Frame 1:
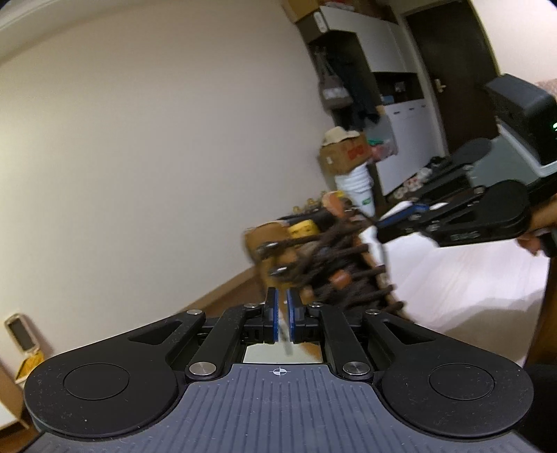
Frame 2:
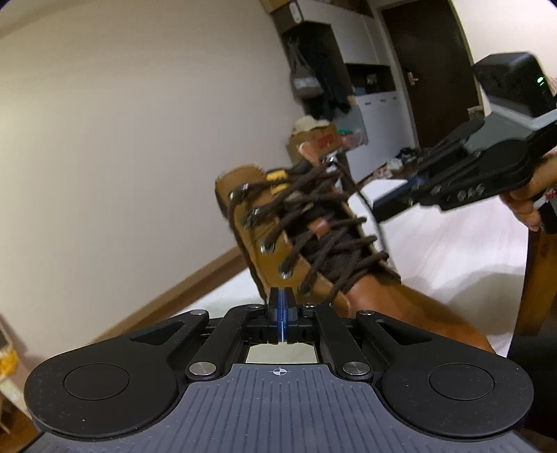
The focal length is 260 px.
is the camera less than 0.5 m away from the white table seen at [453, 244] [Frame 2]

Yes

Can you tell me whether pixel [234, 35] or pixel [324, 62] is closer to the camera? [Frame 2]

Pixel [234, 35] is closer to the camera.

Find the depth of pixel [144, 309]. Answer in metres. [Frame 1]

Looks like 1.61 m.

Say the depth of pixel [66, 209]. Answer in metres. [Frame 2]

Close to 1.21 m.

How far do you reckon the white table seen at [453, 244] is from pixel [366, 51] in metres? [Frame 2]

It's about 2.90 m.

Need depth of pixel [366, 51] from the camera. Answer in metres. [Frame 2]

It's about 2.30 m away.

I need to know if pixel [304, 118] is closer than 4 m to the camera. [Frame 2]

Yes

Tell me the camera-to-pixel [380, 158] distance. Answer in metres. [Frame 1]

Approximately 2.22 m.

